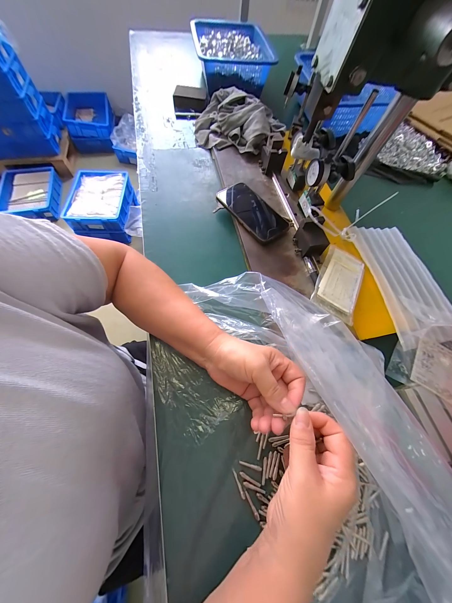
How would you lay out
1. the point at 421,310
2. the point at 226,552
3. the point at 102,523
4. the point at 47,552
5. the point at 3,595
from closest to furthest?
1. the point at 3,595
2. the point at 47,552
3. the point at 102,523
4. the point at 226,552
5. the point at 421,310

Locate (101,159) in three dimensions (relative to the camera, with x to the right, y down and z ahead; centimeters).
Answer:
(-107.6, -122.8, 175.0)

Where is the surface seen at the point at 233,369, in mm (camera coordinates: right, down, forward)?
(9, 79, 236)

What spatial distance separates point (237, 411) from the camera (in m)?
0.282

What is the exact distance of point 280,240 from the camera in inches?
15.78

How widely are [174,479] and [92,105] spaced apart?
266.7 centimetres

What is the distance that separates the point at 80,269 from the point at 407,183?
2.475 ft

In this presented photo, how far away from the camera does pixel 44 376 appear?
0.162 metres

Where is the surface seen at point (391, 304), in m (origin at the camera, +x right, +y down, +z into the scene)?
(0.290, 0.005, 0.354)

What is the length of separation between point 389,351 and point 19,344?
455 mm

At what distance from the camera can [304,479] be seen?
18.1cm

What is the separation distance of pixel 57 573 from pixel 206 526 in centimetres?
15.1

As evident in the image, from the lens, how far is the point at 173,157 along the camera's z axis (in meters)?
0.528

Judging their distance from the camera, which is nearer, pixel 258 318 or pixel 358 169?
pixel 258 318

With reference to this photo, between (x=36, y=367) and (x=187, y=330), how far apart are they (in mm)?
144

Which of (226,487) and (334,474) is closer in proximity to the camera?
(334,474)

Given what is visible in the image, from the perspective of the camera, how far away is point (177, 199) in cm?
45.7

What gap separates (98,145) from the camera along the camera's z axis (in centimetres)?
170.2

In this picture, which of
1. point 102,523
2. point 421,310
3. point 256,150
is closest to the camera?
point 102,523

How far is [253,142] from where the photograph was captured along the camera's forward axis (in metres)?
0.488

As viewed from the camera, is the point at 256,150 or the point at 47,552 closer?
the point at 47,552

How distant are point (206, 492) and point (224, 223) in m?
0.446

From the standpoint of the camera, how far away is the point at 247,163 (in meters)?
0.498
